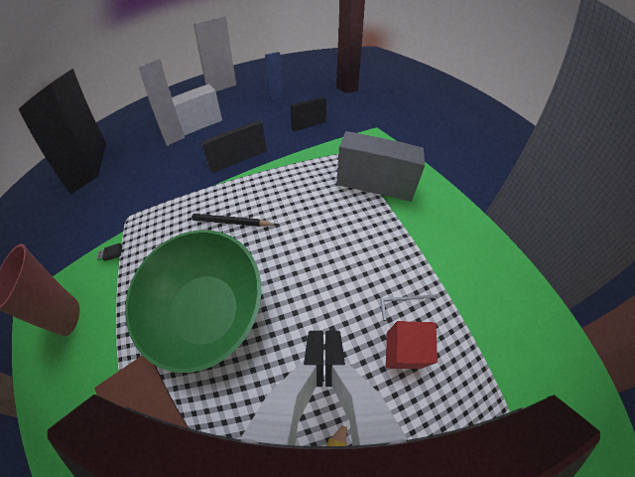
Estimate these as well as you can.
Q1. Determine the distance from the bowl at column 192, row 301 to the block at column 379, row 165. [centimeters] Leave out the unit.
A1. 22.7

Q2. Please tell me the depth of pixel column 509, row 162 as seen from the camera. [centimeters] Leave out the unit.
A2. 186.1

Q3. Say the depth of the tile at column 141, row 392. [centimeters] Leave out the unit.
A3. 15.0

Q4. How far back from the lens is pixel column 112, row 230, in centimeters? Leave out the unit.
A4. 136.7

Q5. Estimate the camera's range to the cube at column 411, row 345. [centimeters] Leave out the unit.
A5. 15.7

